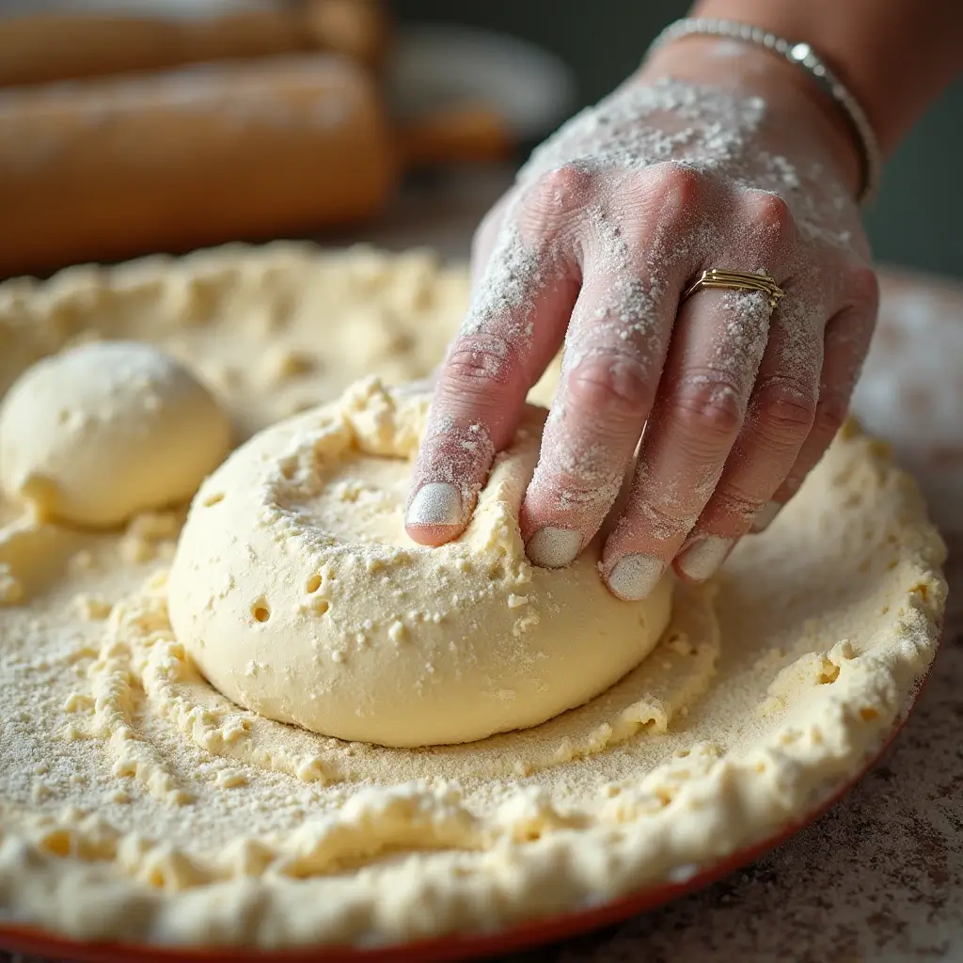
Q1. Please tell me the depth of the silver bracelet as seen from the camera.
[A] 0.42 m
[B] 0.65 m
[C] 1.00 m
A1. A

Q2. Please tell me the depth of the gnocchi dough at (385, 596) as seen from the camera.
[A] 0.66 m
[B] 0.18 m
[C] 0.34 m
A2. C

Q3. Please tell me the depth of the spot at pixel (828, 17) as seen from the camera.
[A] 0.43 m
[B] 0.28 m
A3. A

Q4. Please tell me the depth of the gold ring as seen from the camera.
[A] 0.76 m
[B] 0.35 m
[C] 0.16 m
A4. B

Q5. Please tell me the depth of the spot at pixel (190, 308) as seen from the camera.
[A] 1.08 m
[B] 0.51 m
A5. B

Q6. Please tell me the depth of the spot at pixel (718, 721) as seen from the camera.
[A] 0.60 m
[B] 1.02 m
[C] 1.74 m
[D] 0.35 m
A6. D

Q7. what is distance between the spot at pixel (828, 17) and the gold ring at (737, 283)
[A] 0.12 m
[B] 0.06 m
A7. A

